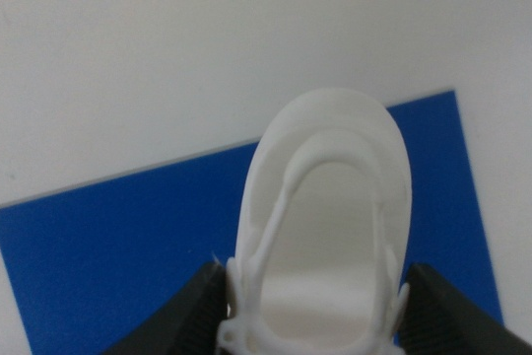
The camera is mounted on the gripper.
side shift to align with the white shoe: 0.003 metres to the right
